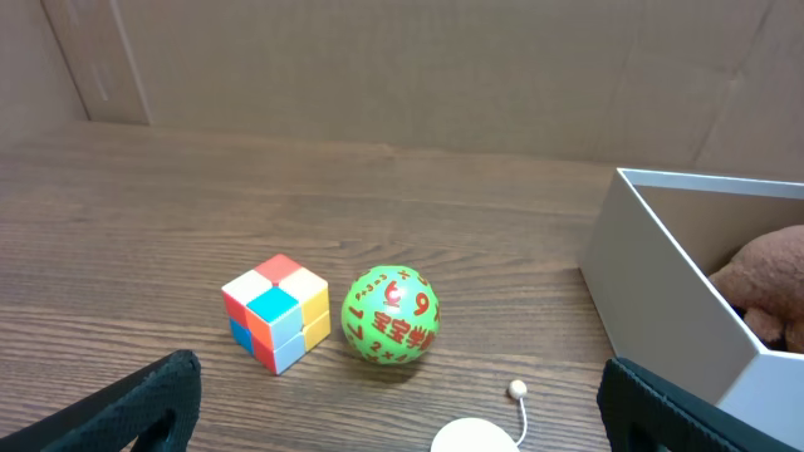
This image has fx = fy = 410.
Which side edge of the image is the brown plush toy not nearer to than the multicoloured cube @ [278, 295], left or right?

Left

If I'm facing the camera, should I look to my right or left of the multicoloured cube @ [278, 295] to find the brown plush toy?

Left

